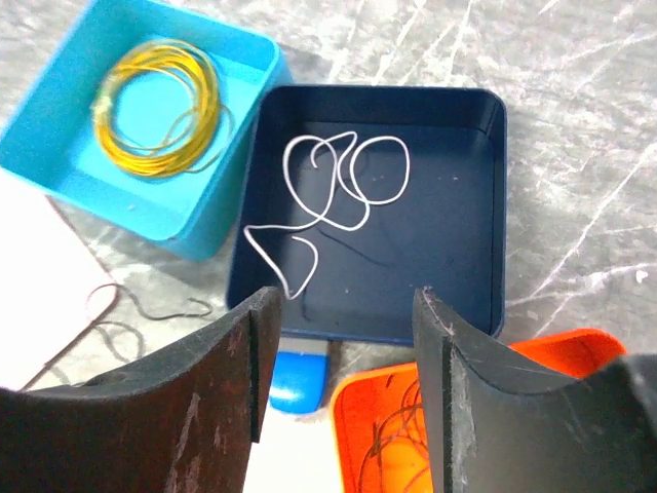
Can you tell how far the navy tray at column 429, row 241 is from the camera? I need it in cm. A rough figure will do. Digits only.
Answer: 35
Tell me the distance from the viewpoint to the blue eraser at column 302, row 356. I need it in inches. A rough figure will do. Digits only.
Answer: 12
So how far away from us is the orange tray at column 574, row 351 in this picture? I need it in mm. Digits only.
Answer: 317
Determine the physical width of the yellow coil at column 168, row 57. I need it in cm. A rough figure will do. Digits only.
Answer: 12
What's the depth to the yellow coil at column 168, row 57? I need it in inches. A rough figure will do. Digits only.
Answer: 16
